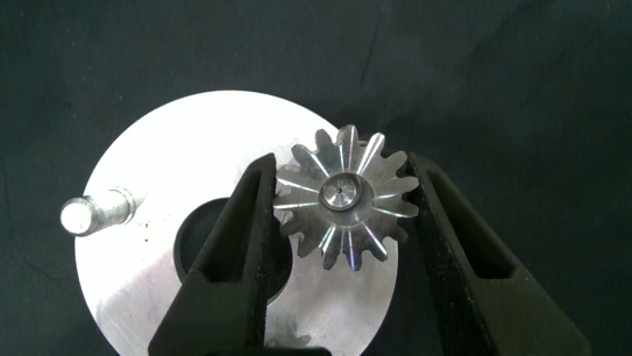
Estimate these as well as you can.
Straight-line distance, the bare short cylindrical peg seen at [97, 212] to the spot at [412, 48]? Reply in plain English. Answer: 13.3cm or so.
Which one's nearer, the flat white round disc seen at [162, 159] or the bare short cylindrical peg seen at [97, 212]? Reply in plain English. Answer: The bare short cylindrical peg.
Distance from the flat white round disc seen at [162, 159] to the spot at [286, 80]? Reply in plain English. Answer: The distance is about 6.0cm.
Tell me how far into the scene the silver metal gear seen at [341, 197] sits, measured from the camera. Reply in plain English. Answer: Looks like 10.6cm.
